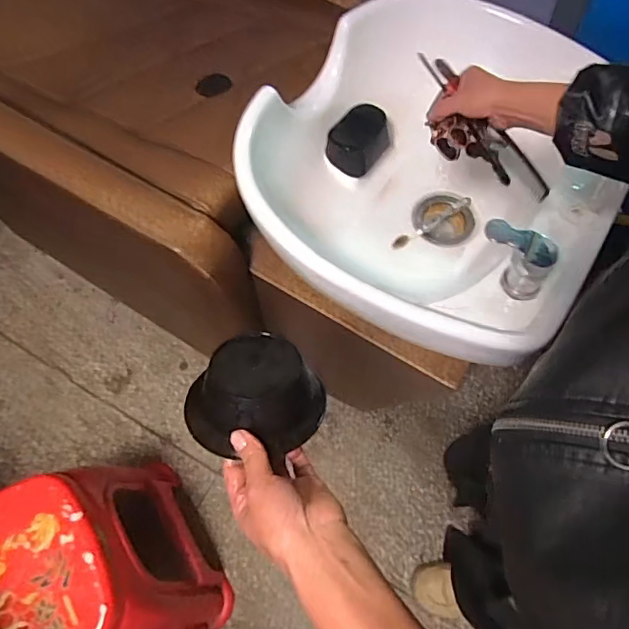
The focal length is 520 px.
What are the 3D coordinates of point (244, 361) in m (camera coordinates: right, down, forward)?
(-0.055, 0.037, 0.448)

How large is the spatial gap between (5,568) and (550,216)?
2.998ft

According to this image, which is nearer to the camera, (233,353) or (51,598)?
(233,353)

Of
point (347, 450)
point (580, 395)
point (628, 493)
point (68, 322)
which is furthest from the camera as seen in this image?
point (68, 322)

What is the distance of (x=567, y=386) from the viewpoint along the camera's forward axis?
0.863ft

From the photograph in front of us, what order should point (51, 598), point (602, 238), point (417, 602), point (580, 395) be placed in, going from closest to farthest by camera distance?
point (580, 395)
point (602, 238)
point (51, 598)
point (417, 602)

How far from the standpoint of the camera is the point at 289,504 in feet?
1.258

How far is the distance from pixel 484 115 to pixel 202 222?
426mm

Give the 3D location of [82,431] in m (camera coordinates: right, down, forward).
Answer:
(-0.546, 0.274, 1.351)

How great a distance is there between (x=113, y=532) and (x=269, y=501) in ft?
1.951

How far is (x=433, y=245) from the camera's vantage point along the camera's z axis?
0.867 meters

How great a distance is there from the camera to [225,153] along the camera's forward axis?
833 millimetres

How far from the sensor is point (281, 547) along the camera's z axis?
1.213 ft

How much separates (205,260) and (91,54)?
52.7cm

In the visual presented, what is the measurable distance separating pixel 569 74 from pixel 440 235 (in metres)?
0.360

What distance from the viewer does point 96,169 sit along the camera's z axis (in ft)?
2.686

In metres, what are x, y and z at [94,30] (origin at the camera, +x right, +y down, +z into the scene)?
(-0.408, -0.537, 0.994)

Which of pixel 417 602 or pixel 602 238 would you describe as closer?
pixel 602 238

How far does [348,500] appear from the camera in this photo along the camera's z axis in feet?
4.076

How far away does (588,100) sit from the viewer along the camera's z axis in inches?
17.14

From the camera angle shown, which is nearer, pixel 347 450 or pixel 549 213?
pixel 549 213

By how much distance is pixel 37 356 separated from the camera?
144.0 cm

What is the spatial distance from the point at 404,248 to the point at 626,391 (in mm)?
625
